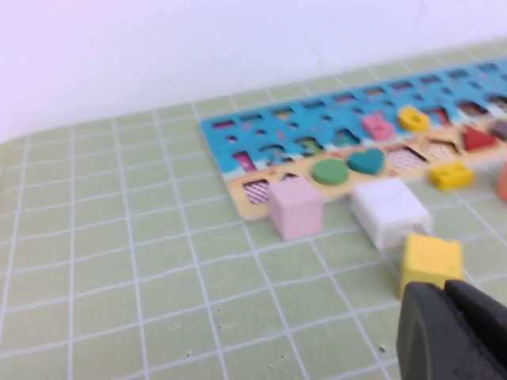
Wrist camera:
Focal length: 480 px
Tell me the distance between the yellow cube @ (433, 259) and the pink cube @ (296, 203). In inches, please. 4.3
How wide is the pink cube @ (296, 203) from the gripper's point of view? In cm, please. 4.8
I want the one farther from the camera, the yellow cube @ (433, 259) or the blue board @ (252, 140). blue board
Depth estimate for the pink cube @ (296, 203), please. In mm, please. 384
